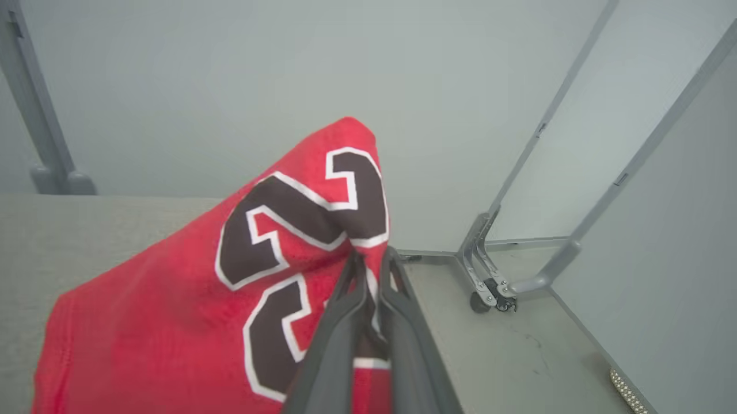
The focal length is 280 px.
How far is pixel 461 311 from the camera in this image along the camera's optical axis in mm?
811

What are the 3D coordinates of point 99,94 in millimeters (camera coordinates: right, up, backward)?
(-456, 230, -466)

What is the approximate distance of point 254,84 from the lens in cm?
51.9

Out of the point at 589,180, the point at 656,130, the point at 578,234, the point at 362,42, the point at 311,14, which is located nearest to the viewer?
the point at 311,14

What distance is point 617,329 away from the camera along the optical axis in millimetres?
650

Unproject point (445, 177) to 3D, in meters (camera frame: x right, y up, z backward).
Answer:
(0.200, 0.131, -0.723)

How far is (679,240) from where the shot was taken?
53.4cm

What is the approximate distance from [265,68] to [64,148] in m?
0.405

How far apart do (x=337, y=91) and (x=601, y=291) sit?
2.565 feet

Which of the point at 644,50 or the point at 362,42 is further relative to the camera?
the point at 644,50

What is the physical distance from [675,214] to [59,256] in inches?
37.01

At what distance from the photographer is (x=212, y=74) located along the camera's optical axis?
491 millimetres

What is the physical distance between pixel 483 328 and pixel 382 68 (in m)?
0.701

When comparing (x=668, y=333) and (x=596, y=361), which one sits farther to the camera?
(x=596, y=361)

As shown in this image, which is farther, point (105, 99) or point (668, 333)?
point (668, 333)

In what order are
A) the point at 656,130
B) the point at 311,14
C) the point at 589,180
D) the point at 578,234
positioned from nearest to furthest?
1. the point at 311,14
2. the point at 656,130
3. the point at 578,234
4. the point at 589,180

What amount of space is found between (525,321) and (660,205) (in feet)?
1.471

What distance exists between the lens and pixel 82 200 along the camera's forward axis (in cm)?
31.0

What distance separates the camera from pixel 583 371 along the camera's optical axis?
74.6cm

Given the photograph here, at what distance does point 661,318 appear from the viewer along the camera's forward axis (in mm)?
563

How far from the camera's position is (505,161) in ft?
2.343

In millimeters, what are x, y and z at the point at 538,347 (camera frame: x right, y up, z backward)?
(475, -329, -775)

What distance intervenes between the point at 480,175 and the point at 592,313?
1.501 ft
